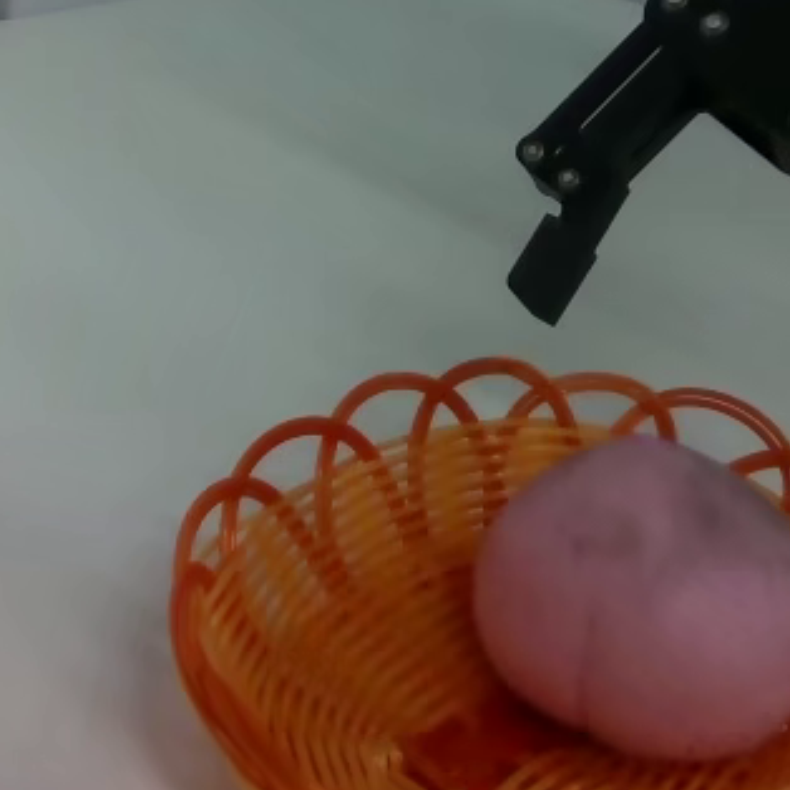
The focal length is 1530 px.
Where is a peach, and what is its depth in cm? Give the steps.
Position in the image: (645, 592)
Edge pixels: (587, 732), (716, 462)
Size in the image = sqrt((716 - 587)^2 + (732 - 462)^2) = 299 px
Physical size: about 5.5 cm
Distance = focal length * physical size / size in the image = 1530 * 5.5 / 299 = 28.1 cm
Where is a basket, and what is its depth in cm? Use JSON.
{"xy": [318, 612], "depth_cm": 29.4}
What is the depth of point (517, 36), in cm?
74.4
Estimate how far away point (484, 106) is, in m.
0.635
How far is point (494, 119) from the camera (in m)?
0.624
